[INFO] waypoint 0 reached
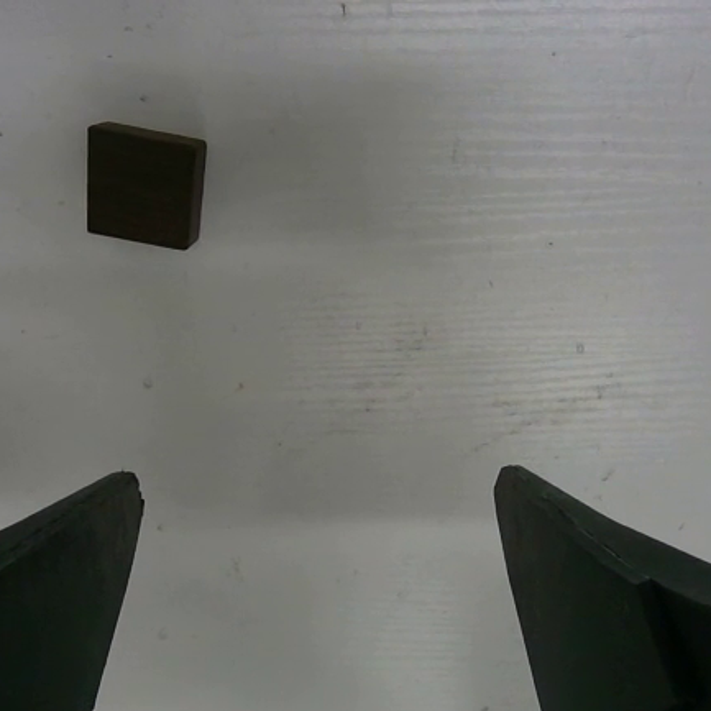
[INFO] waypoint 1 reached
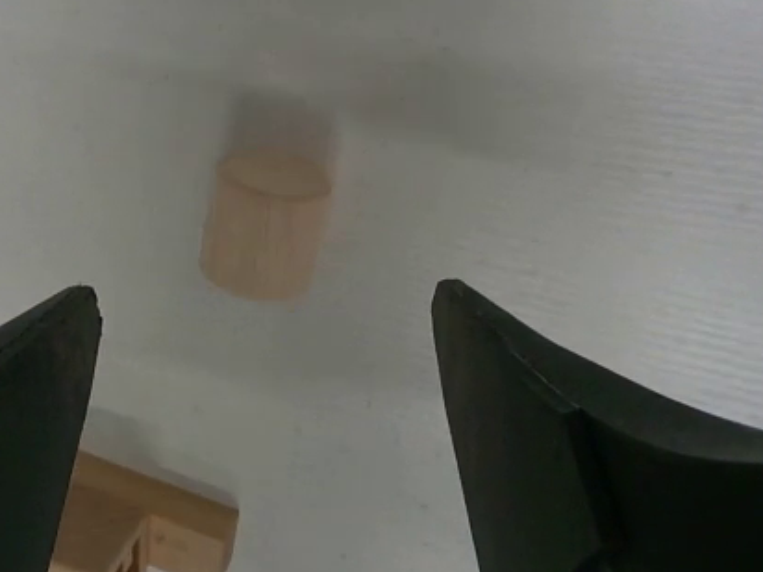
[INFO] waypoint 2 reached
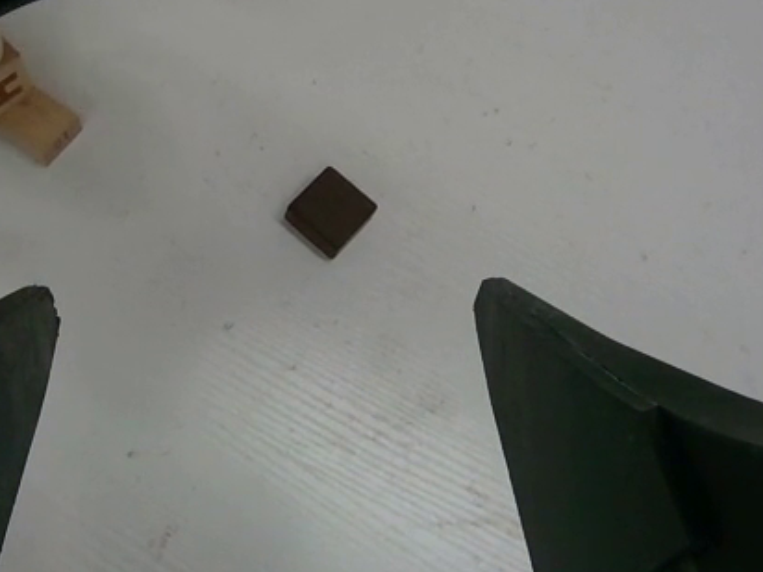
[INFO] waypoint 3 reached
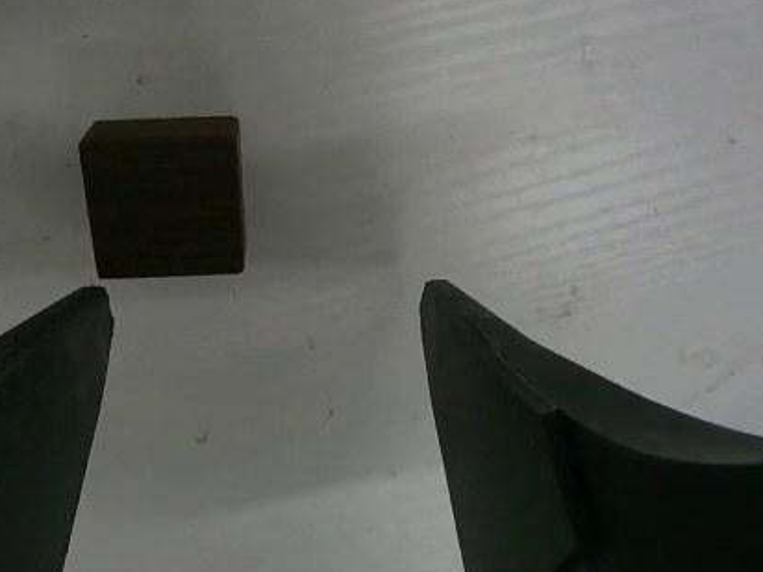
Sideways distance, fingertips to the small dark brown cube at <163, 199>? 0.019 meters left
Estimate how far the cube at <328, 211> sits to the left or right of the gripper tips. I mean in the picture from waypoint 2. 0.023 meters right
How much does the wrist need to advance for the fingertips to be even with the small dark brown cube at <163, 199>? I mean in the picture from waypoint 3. 0.010 meters
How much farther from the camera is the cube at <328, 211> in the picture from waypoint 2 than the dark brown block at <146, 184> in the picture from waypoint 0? 0.145 meters
